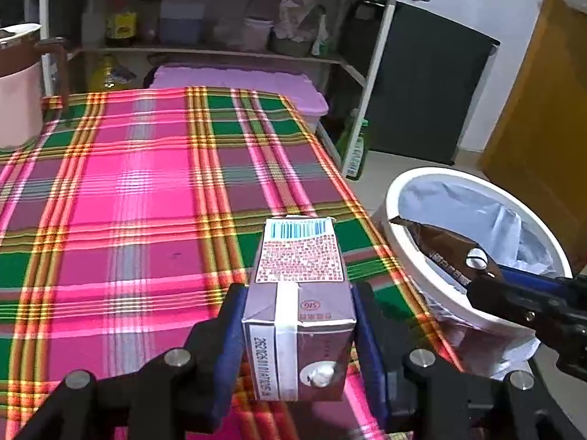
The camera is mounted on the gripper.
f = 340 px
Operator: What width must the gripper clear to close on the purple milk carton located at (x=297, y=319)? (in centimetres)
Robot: 3.5 centimetres
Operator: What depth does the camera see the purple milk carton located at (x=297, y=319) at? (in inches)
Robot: 4.0 inches
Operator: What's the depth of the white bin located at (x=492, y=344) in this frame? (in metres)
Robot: 0.253 metres
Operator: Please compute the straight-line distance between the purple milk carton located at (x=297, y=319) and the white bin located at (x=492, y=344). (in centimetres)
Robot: 24.8 centimetres
